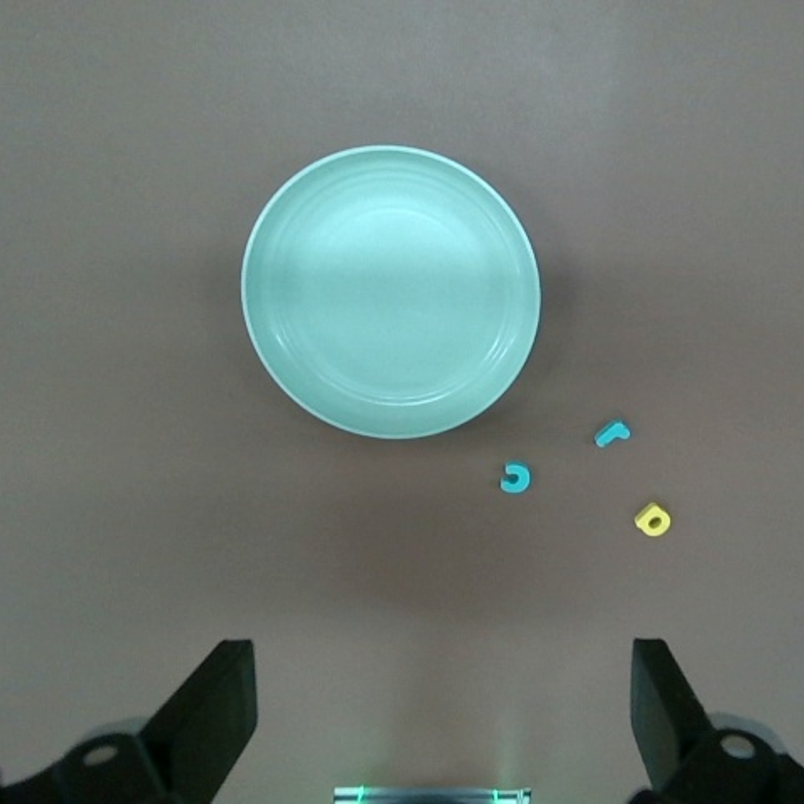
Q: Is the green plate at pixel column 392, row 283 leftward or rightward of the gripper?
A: left
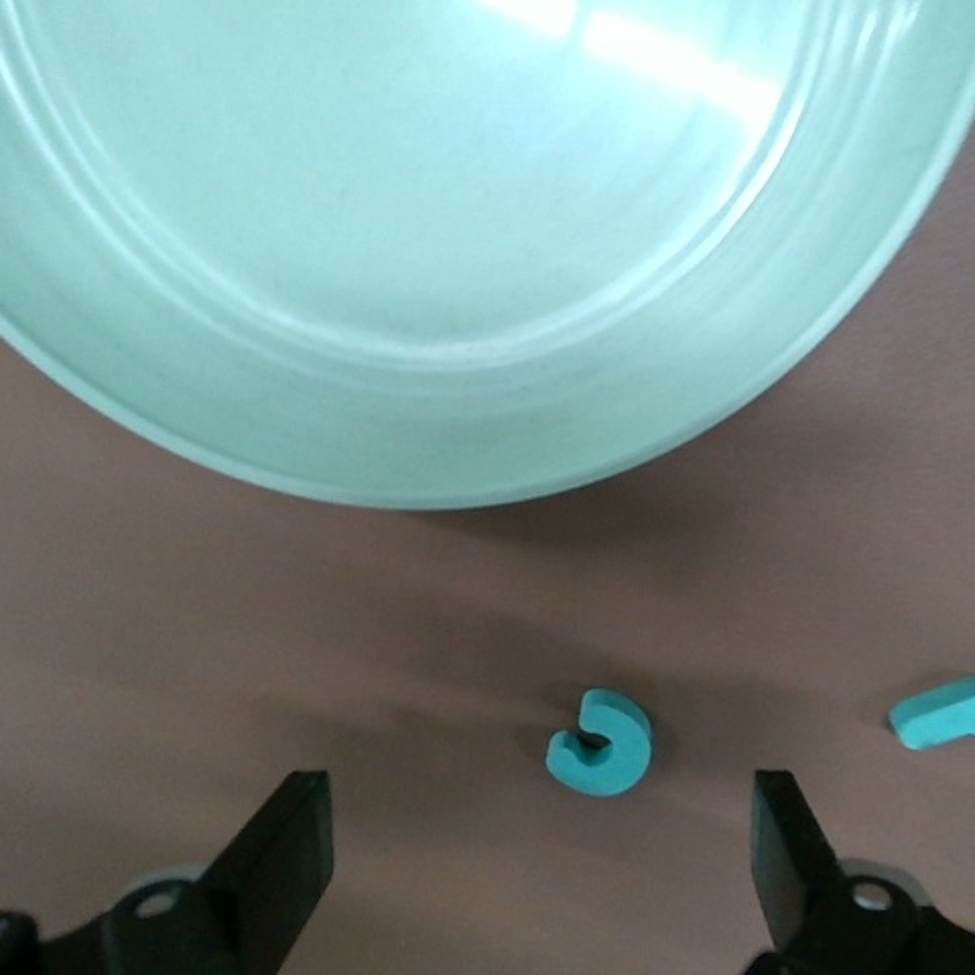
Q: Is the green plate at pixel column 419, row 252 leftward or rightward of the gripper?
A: left
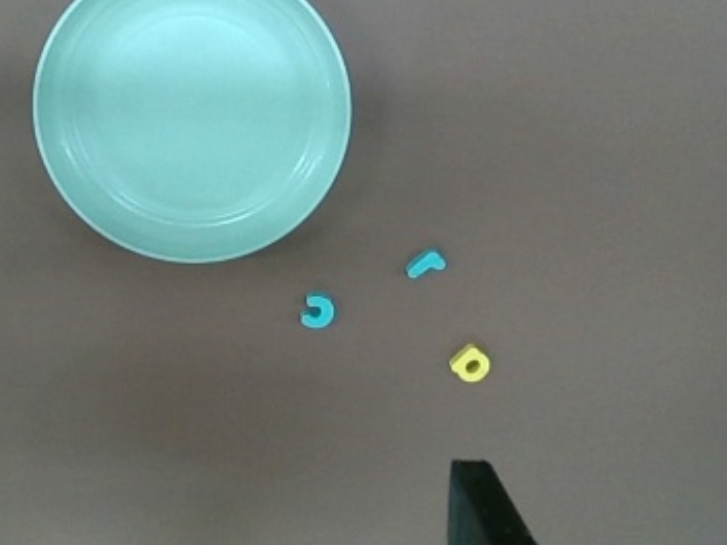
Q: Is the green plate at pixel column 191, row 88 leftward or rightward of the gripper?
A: left
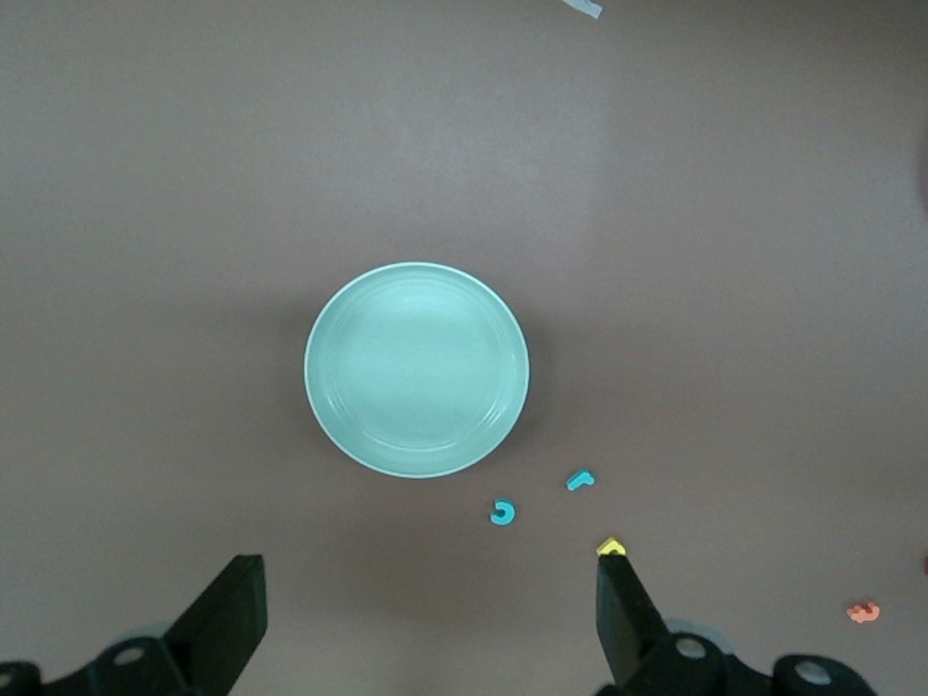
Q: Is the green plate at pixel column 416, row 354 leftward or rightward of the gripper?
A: left
